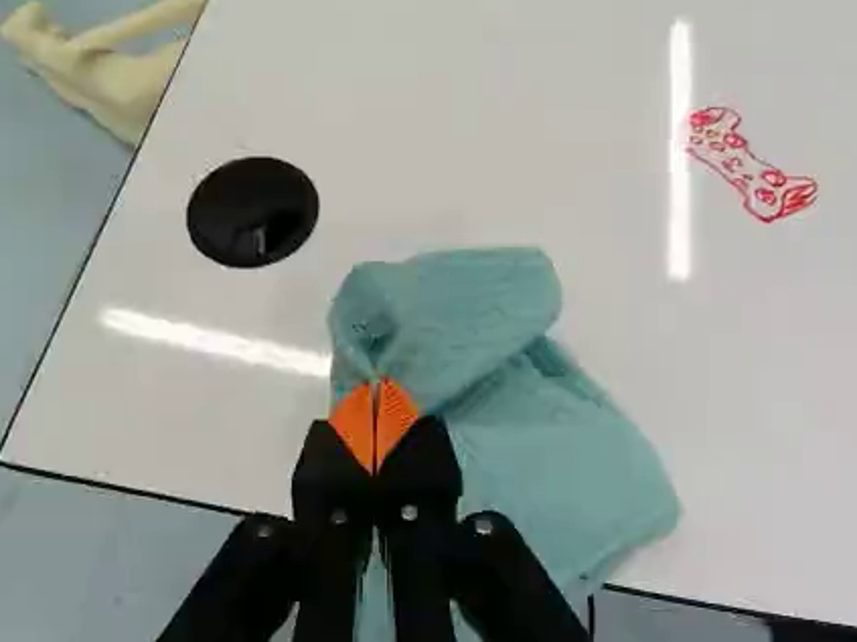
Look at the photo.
How wide is the round black disc near (252,213), for grasping purposes, in inches? Round it. Leave out the unit.
4

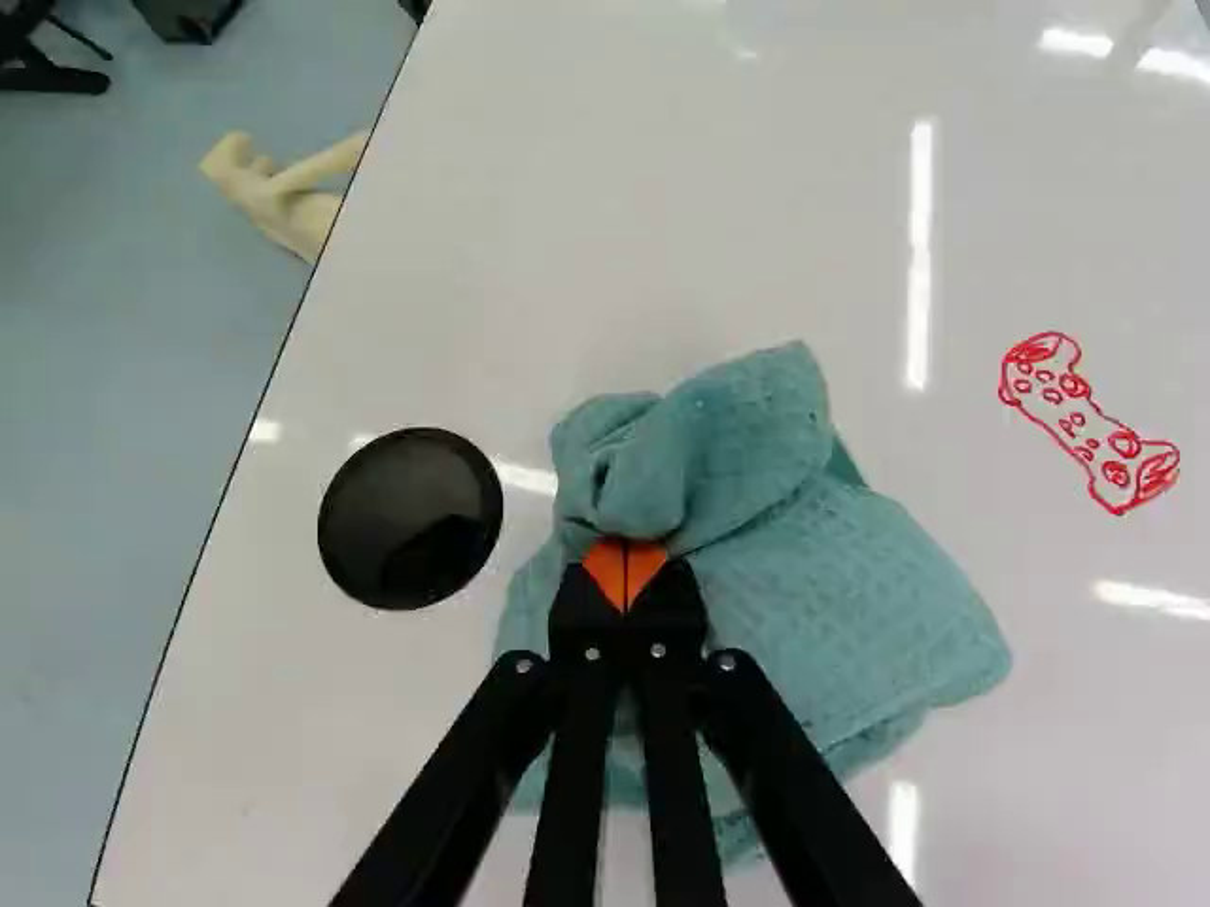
How wide is the round black grommet near (413,520), for grasping purposes, in inches? Round it. Leave out the unit.
4

